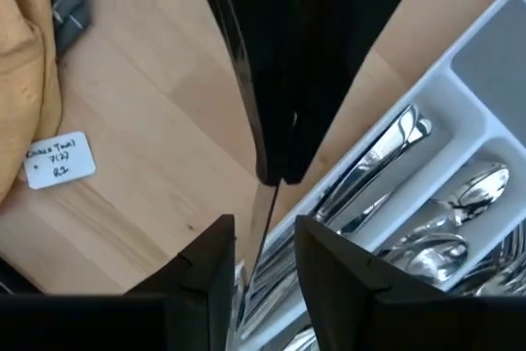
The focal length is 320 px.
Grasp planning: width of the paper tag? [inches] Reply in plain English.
Best guess: 1.4 inches.
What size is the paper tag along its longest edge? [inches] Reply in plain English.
I'd guess 2.1 inches.
